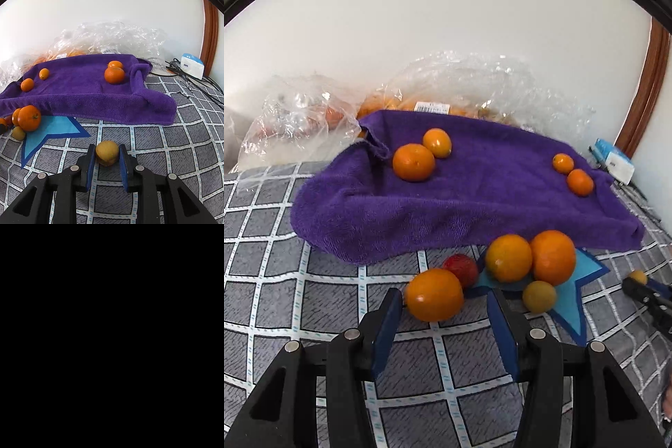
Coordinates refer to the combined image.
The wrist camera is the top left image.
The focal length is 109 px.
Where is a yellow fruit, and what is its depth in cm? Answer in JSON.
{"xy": [107, 152], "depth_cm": 10.4}
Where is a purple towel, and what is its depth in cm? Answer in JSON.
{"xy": [78, 95], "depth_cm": 13.9}
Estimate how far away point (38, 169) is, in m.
0.108
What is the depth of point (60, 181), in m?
0.061
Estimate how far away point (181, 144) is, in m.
0.118
